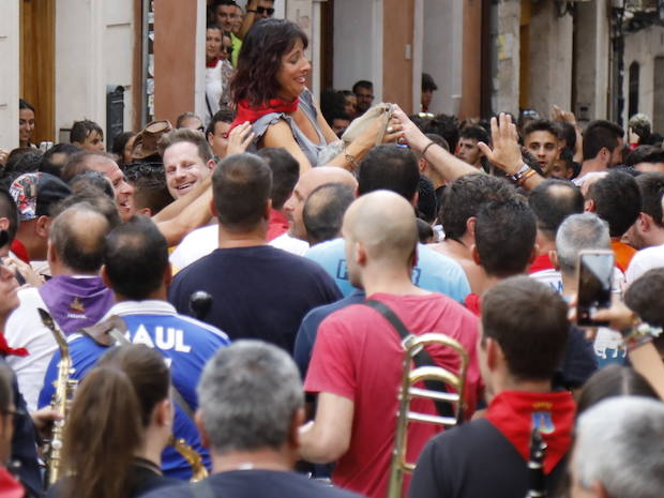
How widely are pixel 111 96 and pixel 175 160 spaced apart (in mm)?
18111

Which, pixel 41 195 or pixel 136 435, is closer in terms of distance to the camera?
pixel 136 435

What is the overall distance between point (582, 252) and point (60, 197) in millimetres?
5191

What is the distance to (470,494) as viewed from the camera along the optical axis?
33.3ft

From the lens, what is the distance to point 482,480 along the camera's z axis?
10.2m

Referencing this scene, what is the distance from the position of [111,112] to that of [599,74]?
104 ft

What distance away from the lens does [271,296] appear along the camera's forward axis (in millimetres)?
13349

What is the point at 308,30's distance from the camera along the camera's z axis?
147 feet

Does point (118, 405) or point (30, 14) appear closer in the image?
point (118, 405)

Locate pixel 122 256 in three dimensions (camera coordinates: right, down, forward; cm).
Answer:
(-59, 2, 1236)

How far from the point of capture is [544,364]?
34.1ft

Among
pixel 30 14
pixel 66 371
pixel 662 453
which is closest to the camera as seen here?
pixel 662 453

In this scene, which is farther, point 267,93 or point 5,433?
point 267,93

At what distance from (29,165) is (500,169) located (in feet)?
8.12

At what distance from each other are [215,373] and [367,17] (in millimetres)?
39296

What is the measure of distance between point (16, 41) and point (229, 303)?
20.2m

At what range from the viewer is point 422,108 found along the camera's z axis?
50.4 metres

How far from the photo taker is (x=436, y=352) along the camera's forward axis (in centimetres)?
1200

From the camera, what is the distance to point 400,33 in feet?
166

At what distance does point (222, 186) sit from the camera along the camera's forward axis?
13468 millimetres

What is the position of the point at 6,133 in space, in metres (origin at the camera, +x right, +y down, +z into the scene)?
(-2.46, -0.88, 33.46)

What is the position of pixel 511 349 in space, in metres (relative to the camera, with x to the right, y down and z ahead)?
(0.42, 0.24, 10.38)

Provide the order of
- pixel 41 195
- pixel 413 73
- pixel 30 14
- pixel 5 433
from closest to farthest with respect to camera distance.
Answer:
pixel 5 433
pixel 41 195
pixel 30 14
pixel 413 73
